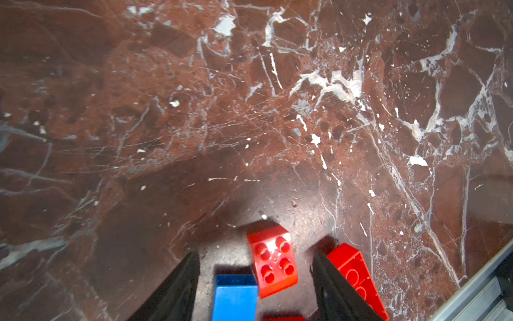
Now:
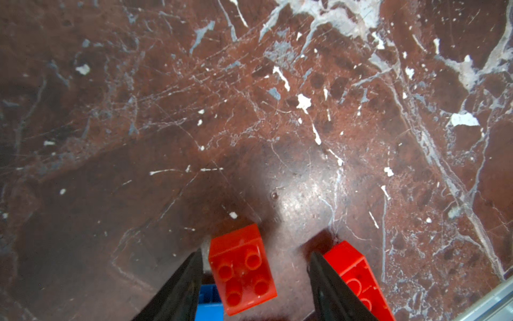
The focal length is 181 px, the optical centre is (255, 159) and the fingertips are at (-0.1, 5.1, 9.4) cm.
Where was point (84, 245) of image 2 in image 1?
[150, 232]
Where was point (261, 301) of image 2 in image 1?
[287, 285]
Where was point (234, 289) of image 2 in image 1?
[271, 270]
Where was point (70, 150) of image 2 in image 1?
[155, 157]
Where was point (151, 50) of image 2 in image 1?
[221, 96]
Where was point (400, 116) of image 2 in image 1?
[377, 154]
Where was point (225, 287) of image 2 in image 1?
[261, 270]
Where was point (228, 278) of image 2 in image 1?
[267, 260]
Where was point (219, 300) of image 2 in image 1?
[253, 283]
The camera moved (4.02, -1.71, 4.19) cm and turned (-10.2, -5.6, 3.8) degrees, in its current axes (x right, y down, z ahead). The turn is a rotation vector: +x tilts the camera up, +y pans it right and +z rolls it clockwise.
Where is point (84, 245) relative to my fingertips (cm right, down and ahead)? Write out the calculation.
In image 1: (150, 232)
Lens distortion: small
Without the rotation = (150, 232) rotated by (10.2, 5.6, -3.8) degrees = (181, 200)
Parallax in x = 181 - 84 = 97 px
Pixels from centre = 181 - 255 = -74 px
Depth = (focal length * move right - pixels from centre * move ahead) / parallax = (181 * 4.02 - (-74) * 4.19) / 97 = (727.62 - (-310.06)) / 97 = 1037.68 / 97 = 10.7 cm
Right of the camera ~ -10.2 cm
Down from the camera ~ 4.8 cm
Offset = (right, down, depth) - fingertips = (-10.2, 4.8, 10.7) - (-0.1, 5.1, 9.4) = (-10.1, -0.3, 1.3) cm
Is that point where the fingertips would close? no
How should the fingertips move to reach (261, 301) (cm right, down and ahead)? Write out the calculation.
In image 1: (287, 285)
Lens distortion: small
Without the rotation = (287, 285) rotated by (10.2, 5.6, -3.8) degrees = (308, 242)
Parallax in y = 242 - 301 = -59 px
Pixels from centre = 242 - 159 = 83 px
Depth = (focal length * move down - pixels from centre * move ahead) / parallax = (181 * (-1.71) - 83 * 4.19) / (-59) = (-309.51 - 347.77) / (-59) = -657.28 / (-59) = 11.1 cm
Right of the camera ~ 0.3 cm
Down from the camera ~ 8.2 cm
Offset = (right, down, depth) - fingertips = (0.3, 8.2, 11.1) - (-0.1, 5.1, 9.4) = (0.4, 3.1, 1.7) cm
Is that point where the fingertips would close? no
